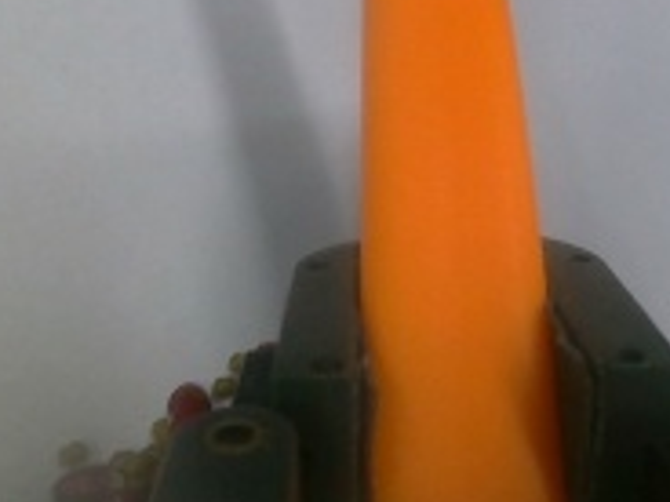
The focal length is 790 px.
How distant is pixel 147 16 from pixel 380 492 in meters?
0.14

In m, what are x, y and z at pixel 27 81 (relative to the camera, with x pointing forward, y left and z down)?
(0.176, 0.067, -0.037)

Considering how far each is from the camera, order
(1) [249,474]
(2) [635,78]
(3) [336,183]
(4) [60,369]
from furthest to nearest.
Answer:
(2) [635,78], (3) [336,183], (4) [60,369], (1) [249,474]

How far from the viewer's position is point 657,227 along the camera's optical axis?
0.594 ft

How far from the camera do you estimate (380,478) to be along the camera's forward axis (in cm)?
8.2

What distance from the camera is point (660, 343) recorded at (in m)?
0.08

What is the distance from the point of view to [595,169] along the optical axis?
186 millimetres

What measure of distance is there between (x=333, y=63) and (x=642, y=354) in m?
0.13

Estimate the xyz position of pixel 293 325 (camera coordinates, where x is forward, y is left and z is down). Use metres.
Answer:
(0.087, 0.004, 0.008)

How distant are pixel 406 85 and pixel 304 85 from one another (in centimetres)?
9.0

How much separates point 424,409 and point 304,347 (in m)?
0.01

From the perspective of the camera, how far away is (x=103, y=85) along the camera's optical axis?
17.8cm

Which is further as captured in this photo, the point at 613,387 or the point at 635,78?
the point at 635,78

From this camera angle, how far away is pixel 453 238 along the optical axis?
89 millimetres

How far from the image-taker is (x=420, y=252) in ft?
0.29

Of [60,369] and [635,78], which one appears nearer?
[60,369]

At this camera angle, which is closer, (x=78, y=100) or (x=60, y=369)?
(x=60, y=369)

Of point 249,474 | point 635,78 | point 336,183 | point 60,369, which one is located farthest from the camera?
point 635,78

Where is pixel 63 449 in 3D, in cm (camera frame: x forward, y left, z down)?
(14.2, 4.8, 3.5)

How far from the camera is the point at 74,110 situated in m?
0.17

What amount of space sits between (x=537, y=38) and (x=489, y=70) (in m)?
0.11

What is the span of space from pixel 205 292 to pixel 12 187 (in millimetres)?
45

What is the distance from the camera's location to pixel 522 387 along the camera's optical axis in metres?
0.08
